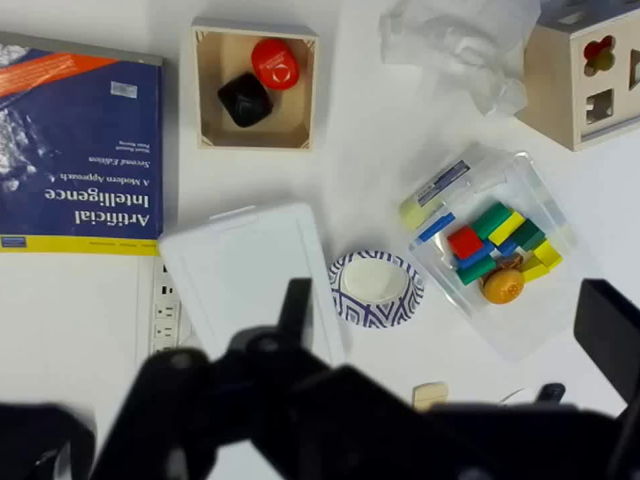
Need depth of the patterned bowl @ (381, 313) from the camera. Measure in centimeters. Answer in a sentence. The depth of the patterned bowl @ (381, 313) is 78.5 cm.
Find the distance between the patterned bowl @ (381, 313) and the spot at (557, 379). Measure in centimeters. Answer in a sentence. Between the patterned bowl @ (381, 313) and the spot at (557, 379), the distance is 50.6 cm.
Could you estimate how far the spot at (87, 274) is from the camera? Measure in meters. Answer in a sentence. The camera is separated from the spot at (87, 274) by 0.706 m.
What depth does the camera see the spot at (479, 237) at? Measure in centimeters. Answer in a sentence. Along the camera's viewing axis, the spot at (479, 237) is 75.1 cm out.
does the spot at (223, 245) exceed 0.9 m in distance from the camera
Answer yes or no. No.
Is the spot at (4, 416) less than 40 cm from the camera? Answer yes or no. No.
